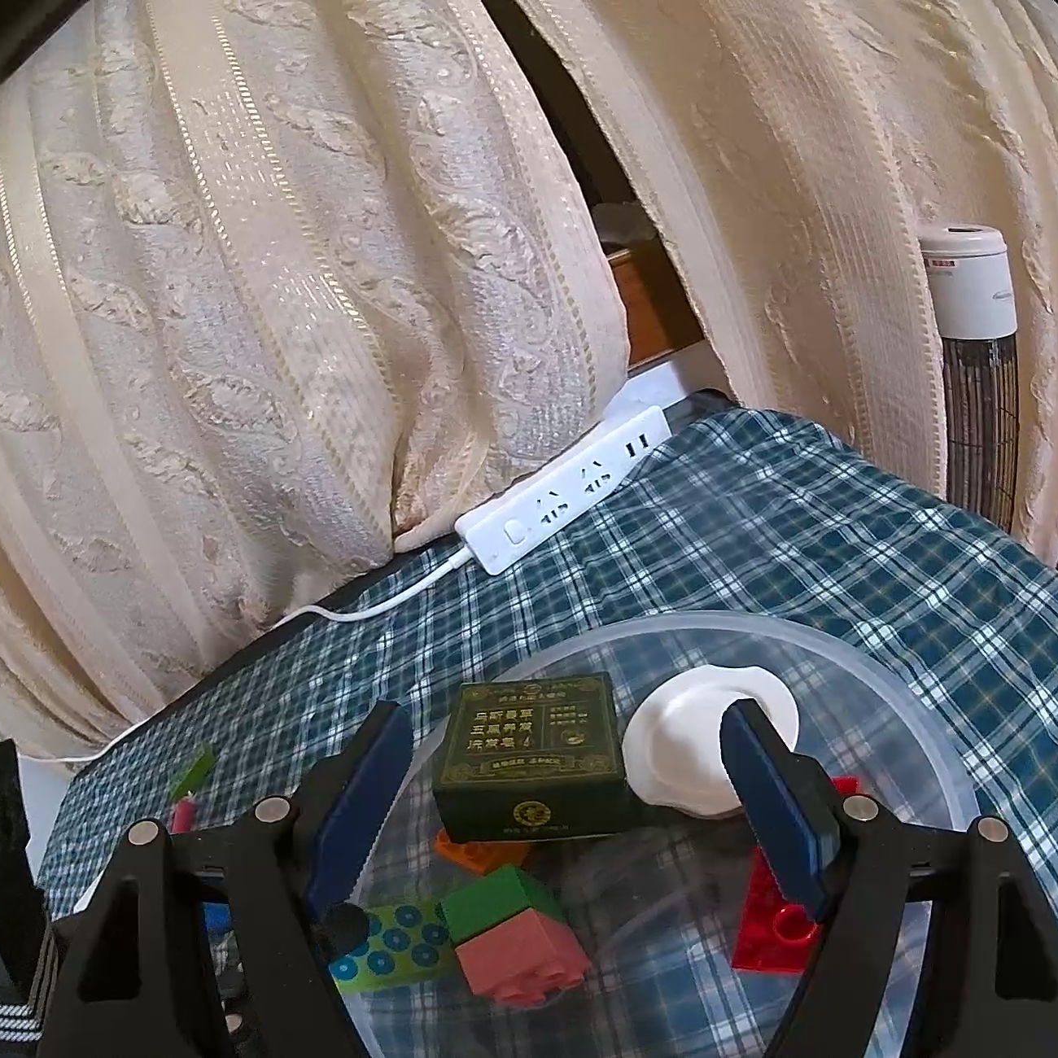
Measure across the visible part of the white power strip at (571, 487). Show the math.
Physical size ≈ 4.7 cm
Opposite edges: (551, 461), (587, 509)
Size in pixels = sqrt((587 - 551)^2 + (509 - 461)^2) = 60 px
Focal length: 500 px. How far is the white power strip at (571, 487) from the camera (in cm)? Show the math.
Distance = focal length * physical size / size in pixels = 500 * 4.7 / 60 = 39.2 cm
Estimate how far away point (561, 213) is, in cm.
27.4
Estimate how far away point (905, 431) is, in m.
0.37
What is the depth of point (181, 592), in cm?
43.3
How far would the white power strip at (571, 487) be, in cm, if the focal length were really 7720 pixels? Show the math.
Distance = focal length * physical size / size in pixels = 7720 * 4.7 / 60 = 604.7 cm
